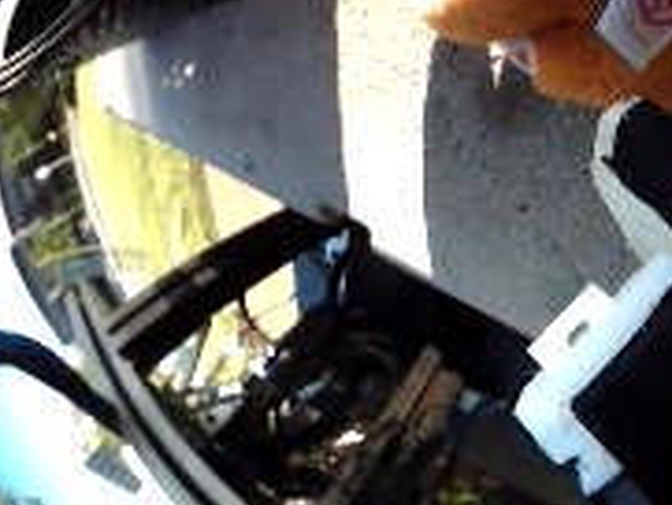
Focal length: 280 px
Compared to the point at (569, 198), how much farther from the lens is the point at (246, 213)? I need it in centimetres. Answer: 129.7 cm
So how far away from us is the point at (421, 87) in this picture? I need it in centimetres. Answer: 10.5 cm
closer one? the point at (284, 321) / the point at (384, 128) Answer: the point at (384, 128)
How far away does the point at (258, 228) sit from the point where this was shot? I need it in centimetres. Answer: 32.6 cm
How far away does the point at (261, 503) sit from the point where this was shot? I need it in centimetres. Answer: 17.0 cm
Checking: how far is the point at (261, 503) from the point at (384, 128)? I need it in centimetres. Answer: 26.5 cm
